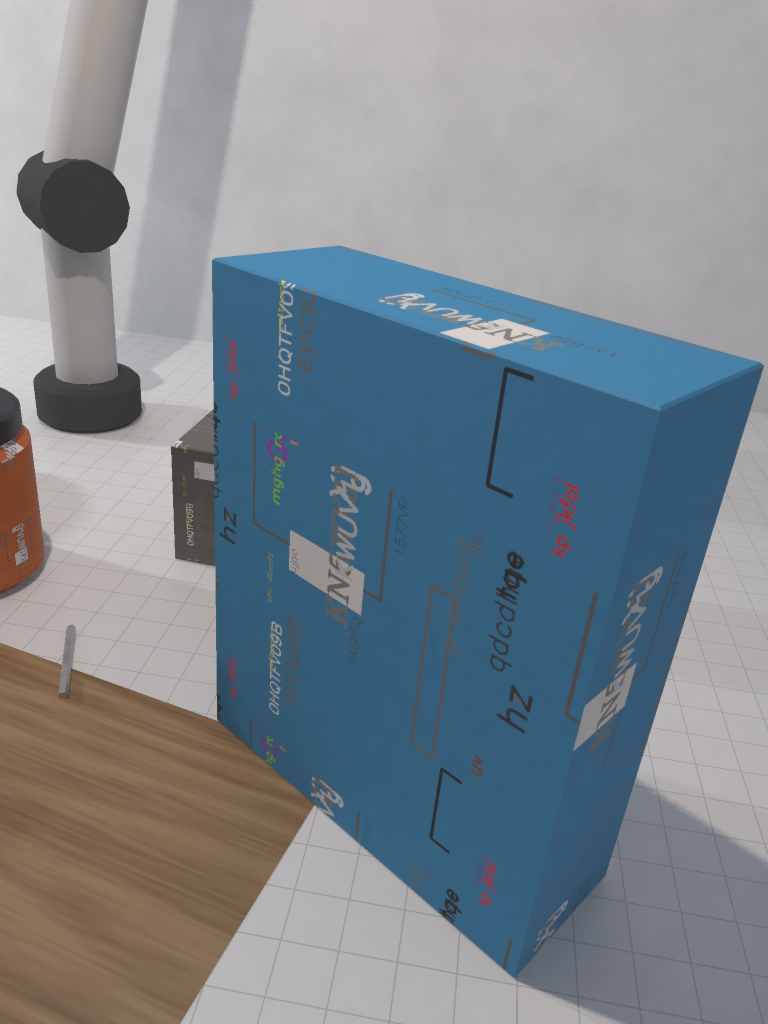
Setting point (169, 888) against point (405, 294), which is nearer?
point (405, 294)

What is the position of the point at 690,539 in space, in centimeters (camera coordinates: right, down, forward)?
(8.6, 0.8, 23.2)

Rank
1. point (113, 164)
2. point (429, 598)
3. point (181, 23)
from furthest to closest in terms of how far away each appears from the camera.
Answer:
point (181, 23)
point (113, 164)
point (429, 598)

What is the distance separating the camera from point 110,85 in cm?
54.9

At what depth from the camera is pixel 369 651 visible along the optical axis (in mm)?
279

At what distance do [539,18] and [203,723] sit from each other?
2.079 feet

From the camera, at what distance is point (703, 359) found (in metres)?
0.219

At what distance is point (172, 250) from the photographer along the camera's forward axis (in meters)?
0.823

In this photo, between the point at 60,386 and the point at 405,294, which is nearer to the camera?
the point at 405,294

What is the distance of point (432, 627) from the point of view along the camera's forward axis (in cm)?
25.4

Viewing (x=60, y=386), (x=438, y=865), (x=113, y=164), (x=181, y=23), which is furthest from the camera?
(x=181, y=23)

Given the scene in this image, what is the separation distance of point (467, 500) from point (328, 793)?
154mm

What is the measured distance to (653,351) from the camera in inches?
8.71

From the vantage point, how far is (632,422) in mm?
187

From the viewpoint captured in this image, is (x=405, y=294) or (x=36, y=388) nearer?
(x=405, y=294)

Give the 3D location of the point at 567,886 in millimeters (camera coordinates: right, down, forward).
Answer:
(62, 126, 280)

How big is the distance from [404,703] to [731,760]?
0.623 ft

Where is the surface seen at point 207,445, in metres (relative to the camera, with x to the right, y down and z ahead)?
(-0.097, -0.037, 0.457)

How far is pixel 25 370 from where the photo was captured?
74.2 cm

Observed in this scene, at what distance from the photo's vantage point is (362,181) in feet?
2.519

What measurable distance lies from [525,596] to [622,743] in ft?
0.239

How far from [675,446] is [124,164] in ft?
2.443

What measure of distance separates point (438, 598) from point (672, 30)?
642mm
